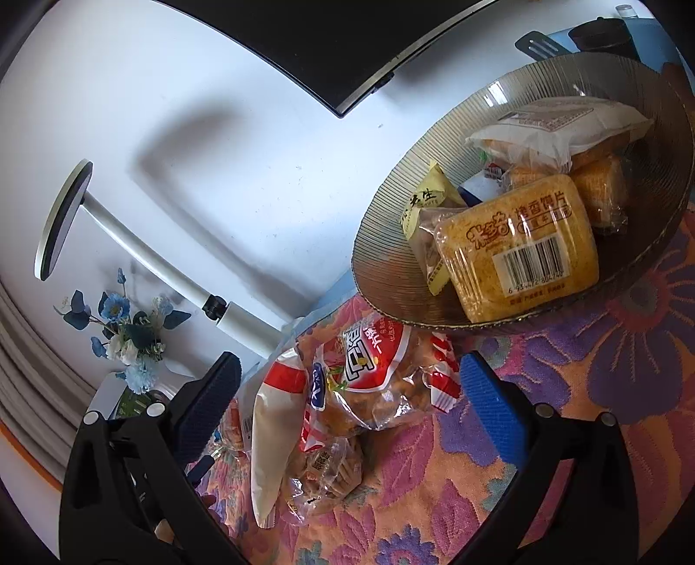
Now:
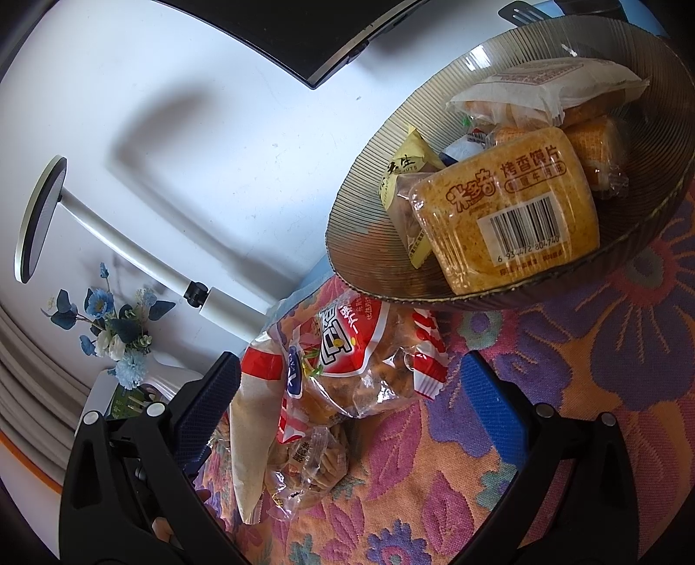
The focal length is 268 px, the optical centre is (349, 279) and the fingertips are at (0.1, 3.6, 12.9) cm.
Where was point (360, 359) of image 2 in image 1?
[382, 376]
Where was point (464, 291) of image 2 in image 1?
[478, 318]
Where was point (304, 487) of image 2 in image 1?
[321, 494]
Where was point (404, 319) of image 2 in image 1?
[423, 341]
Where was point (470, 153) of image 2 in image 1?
[487, 190]
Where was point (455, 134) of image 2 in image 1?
[472, 167]
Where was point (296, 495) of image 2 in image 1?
[312, 501]
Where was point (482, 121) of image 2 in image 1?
[498, 158]
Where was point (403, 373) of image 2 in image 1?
[421, 389]
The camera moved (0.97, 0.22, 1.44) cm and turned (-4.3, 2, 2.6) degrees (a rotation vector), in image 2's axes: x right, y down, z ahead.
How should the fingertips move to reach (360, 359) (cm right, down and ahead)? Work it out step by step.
In image 1: (382, 376)
Lens distortion: too large to triangulate
Estimated depth ≈ 13.2 cm
Right of the camera ≈ 0.6 cm
Down from the camera ≈ 4.1 cm
From the fingertips = (right, down, depth) - fingertips = (0.6, 4.1, 13.2) - (0.1, 3.6, 12.9) = (0.5, 0.5, 0.3) cm
Would closing now pinch that exact spot? yes
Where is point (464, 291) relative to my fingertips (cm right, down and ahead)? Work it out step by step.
In image 1: (478, 318)
Lens distortion: small
Without the rotation = (478, 318) rotated by (4.3, -2, -2.6) degrees = (467, 292)
Shift in x = 467 - 464 = 3 px, too small to triangulate
Estimated depth ≈ 11.3 cm
Right of the camera ≈ 5.2 cm
Down from the camera ≈ 0.5 cm
From the fingertips = (right, down, depth) - fingertips = (5.2, 0.5, 11.3) - (0.1, 3.6, 12.9) = (5.1, -3.1, -1.6) cm
Would closing now pinch that exact spot? no
